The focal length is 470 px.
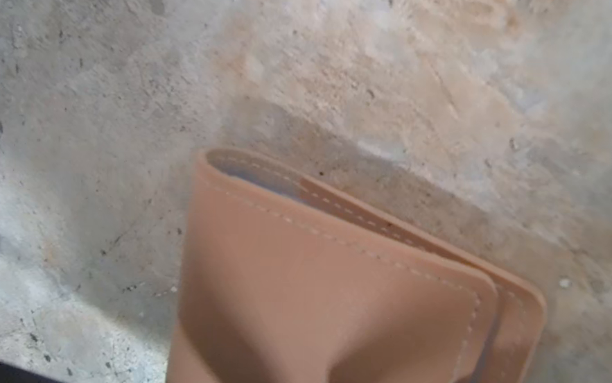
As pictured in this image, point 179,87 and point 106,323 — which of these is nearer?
point 179,87

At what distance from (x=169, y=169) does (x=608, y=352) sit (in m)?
0.115

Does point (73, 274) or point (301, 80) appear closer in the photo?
point (301, 80)

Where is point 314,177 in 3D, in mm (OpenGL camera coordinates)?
(3, 3, -112)

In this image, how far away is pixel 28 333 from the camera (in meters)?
0.199

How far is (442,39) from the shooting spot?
0.287ft

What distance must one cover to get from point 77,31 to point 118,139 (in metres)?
0.032

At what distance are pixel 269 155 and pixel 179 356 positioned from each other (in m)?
0.059

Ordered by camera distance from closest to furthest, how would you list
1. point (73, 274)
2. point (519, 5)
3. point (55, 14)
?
point (519, 5), point (55, 14), point (73, 274)

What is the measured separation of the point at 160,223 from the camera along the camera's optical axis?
0.145 metres

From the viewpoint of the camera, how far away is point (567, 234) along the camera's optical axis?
81 mm

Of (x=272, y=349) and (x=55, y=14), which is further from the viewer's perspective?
(x=55, y=14)

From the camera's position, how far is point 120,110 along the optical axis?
14.5 centimetres

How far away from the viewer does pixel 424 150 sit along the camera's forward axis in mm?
94

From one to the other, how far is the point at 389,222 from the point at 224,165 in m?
0.047

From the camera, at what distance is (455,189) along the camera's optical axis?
0.303 ft

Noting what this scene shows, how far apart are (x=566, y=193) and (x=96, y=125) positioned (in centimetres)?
13.2

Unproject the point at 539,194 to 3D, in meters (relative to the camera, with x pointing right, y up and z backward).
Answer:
(0.045, -0.001, -0.083)

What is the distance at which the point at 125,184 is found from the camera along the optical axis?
5.93 inches

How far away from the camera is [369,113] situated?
10.0 cm

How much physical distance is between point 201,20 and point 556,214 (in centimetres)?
9.4

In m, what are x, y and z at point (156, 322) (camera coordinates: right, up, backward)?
(-0.043, -0.036, -0.155)

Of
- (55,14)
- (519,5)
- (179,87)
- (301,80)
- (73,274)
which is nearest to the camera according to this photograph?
(519,5)
